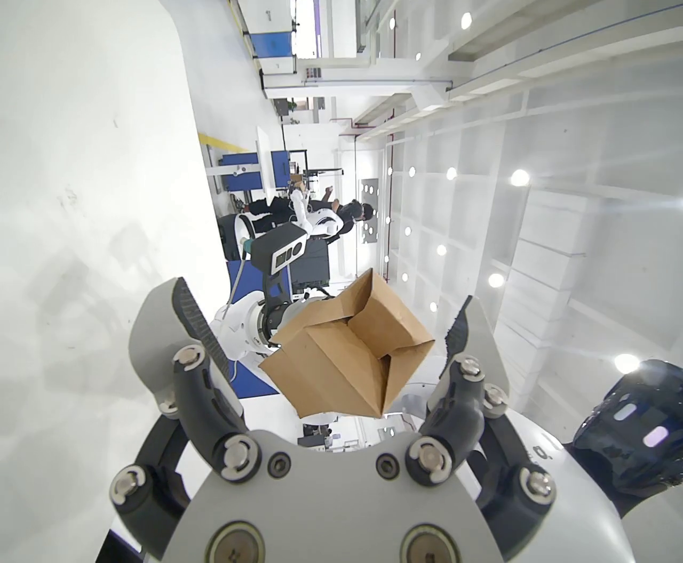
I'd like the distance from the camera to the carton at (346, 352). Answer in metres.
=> Measured from the camera, the carton at (346, 352) is 0.194 m away.
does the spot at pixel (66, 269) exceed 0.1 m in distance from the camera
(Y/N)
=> Y
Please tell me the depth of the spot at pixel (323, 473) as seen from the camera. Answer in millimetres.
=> The depth of the spot at pixel (323, 473) is 58 mm.
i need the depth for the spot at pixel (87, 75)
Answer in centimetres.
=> The z-distance from the camera to the spot at pixel (87, 75) is 24.1 cm.
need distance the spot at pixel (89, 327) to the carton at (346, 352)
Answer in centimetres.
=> A straight line from the spot at pixel (89, 327) to the carton at (346, 352) would be 24.9 cm long.
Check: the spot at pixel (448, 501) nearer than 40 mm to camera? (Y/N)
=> N
